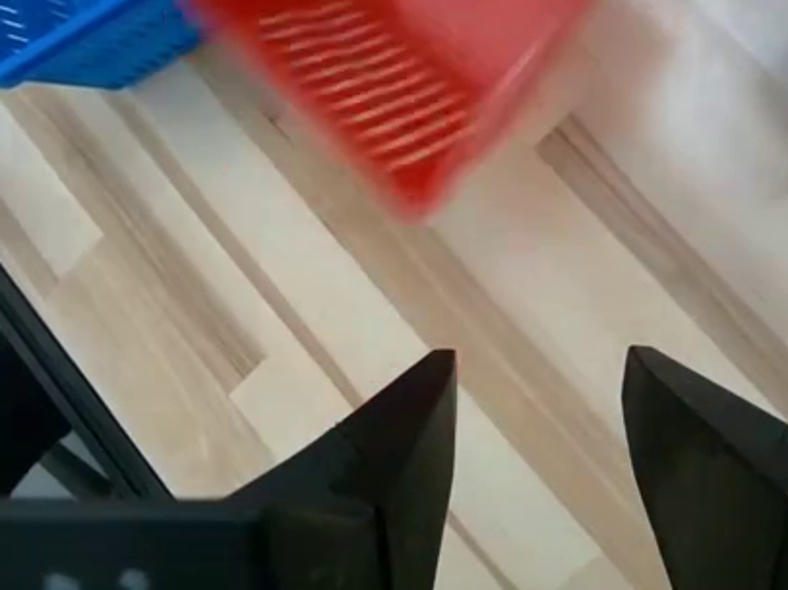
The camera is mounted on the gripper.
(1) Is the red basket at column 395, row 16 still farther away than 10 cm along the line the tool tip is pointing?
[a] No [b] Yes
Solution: b
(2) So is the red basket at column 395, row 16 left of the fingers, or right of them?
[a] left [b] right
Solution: a
